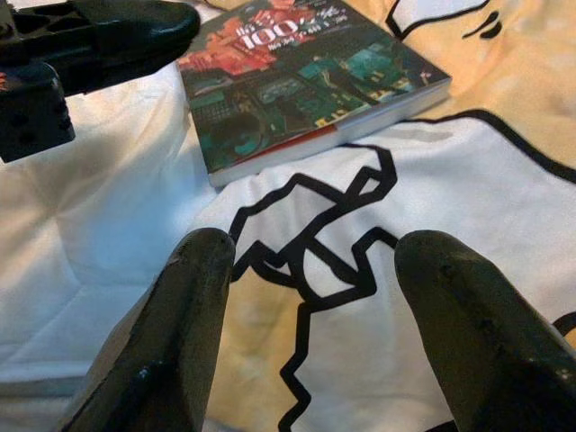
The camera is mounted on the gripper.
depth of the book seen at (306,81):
225mm
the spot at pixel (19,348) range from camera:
183mm
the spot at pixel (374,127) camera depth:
194mm
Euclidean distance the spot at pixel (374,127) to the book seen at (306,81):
59mm
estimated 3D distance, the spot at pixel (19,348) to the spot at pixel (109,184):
94mm
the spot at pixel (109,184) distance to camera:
208mm
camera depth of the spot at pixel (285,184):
178mm
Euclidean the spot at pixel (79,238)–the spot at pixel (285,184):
114mm
